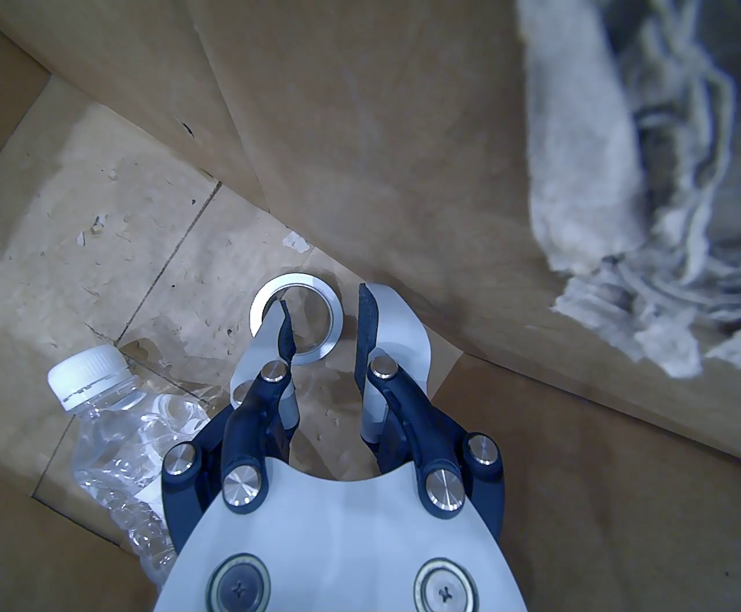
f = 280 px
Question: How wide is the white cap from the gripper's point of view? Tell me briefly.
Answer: The estimated width of the white cap is 2.0 centimeters.

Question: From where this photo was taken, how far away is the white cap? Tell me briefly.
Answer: The range from the camera to the white cap is 12.3 centimeters.

